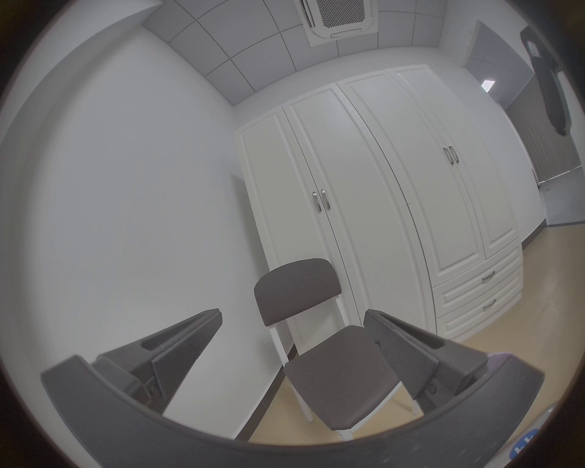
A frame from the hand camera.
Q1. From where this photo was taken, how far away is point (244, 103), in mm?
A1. about 1654 mm

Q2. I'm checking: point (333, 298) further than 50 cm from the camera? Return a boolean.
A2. true

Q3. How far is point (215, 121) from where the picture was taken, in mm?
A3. about 1238 mm

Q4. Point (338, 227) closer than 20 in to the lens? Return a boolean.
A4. false

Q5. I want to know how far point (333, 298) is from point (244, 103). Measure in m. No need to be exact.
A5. about 2.40 m

